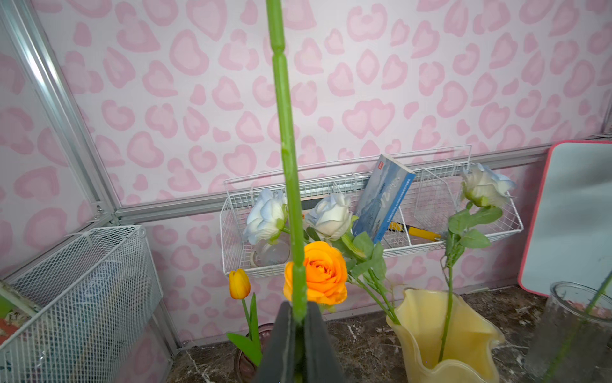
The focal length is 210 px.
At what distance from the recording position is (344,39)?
42.4 cm

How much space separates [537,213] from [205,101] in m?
0.80

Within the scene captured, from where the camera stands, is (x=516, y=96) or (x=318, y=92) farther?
(x=516, y=96)

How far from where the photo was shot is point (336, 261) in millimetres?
235

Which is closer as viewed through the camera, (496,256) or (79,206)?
(79,206)

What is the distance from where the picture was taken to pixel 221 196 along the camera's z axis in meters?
0.48

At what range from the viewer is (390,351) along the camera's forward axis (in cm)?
51.6

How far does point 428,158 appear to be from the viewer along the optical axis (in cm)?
52.5

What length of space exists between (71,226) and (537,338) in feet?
3.04

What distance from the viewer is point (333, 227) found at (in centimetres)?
28.1

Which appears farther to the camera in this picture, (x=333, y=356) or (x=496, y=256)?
(x=496, y=256)

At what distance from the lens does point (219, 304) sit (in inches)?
23.81

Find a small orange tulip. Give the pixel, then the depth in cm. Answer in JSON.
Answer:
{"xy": [240, 284], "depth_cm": 34.4}

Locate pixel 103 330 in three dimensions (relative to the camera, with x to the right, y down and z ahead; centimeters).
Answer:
(-29.2, 19.5, 31.9)

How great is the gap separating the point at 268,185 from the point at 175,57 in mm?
287

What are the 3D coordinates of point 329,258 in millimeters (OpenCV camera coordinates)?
(34, 71, 238)

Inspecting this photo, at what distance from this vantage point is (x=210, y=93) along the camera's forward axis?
0.43 metres

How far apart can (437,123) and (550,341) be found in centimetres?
44.5
